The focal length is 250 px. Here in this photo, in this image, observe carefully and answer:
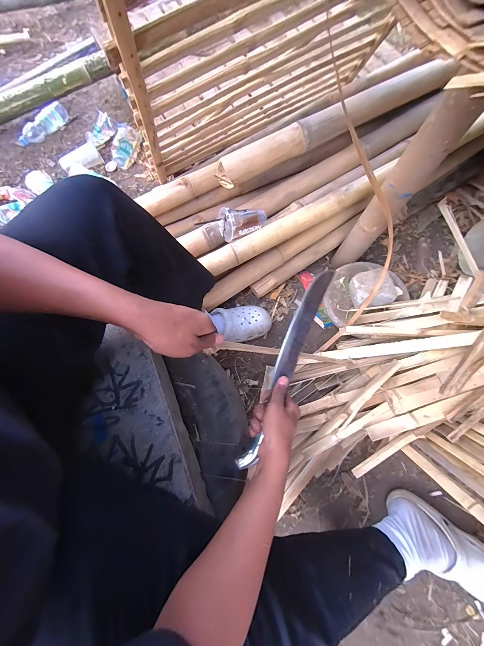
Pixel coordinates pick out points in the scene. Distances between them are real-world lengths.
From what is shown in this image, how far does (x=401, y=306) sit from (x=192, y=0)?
2.544ft

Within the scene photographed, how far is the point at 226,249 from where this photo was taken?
2.274ft

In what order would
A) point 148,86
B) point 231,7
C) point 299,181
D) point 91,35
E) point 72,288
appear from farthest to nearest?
point 91,35
point 299,181
point 148,86
point 231,7
point 72,288

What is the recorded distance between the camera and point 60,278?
11.07 inches

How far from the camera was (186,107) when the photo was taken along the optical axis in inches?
22.52

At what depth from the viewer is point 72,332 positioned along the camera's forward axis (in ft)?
1.320

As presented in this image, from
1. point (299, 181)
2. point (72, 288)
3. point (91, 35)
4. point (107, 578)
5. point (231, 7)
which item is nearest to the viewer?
point (72, 288)

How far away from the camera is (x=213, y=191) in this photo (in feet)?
2.543

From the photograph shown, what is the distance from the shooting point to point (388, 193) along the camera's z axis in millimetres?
564

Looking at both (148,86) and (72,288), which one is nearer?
(72,288)

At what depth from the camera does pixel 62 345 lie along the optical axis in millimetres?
402

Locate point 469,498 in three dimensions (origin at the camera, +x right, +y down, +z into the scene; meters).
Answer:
(0.435, 0.336, 0.478)

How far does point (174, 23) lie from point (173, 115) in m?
0.204

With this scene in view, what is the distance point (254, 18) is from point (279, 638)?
3.205 ft

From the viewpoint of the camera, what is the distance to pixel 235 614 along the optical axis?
27.5 centimetres

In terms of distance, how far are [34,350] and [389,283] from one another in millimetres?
814

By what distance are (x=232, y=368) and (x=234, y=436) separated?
0.270m

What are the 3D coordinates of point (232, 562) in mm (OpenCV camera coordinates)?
(-12, 301, 314)

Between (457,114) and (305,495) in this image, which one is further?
(305,495)

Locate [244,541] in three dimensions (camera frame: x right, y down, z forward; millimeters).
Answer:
(3, 284, 324)

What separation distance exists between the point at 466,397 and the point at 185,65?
35.28 inches

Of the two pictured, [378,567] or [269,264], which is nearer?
[378,567]

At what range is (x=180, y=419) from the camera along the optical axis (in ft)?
1.672
